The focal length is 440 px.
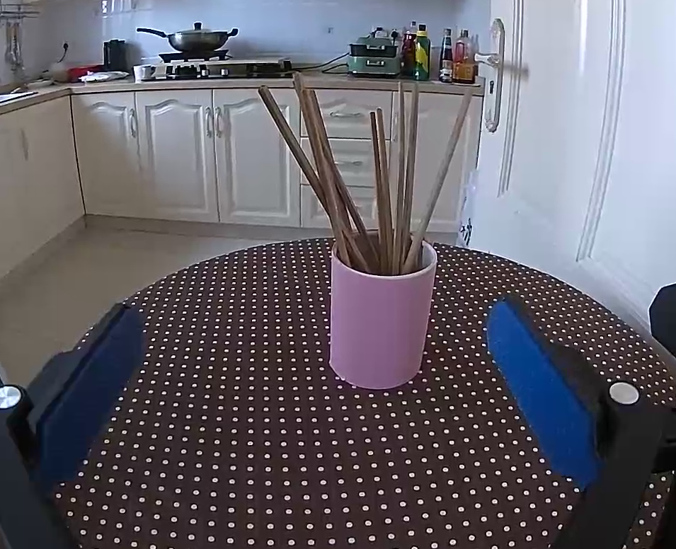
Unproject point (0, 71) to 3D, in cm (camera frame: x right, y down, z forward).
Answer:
(-188.4, -101.3, 170.3)

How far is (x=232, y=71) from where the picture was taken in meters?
1.846

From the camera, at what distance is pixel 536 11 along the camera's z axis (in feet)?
2.124

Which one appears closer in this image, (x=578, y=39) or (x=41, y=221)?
(x=578, y=39)

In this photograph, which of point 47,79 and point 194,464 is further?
point 47,79

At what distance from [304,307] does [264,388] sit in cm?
12.4

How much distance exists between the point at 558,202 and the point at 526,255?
0.146 meters

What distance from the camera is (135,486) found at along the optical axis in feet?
0.828

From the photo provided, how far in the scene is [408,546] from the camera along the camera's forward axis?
0.229 m

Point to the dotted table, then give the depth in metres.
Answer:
(242,489), 0.262 metres

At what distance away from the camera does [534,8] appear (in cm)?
64.6

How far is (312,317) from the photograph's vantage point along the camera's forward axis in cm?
43.7

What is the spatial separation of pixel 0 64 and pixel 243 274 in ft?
7.806

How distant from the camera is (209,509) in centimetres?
24.5

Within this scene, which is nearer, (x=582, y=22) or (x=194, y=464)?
(x=194, y=464)

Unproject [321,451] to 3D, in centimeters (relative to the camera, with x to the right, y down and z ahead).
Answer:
(-1.0, 12.7, 29.4)

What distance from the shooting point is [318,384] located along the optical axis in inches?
14.00

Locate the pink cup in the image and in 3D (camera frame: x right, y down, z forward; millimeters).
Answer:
[381, 315], at (31, 30, 315)

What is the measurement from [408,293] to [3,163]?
1799 millimetres
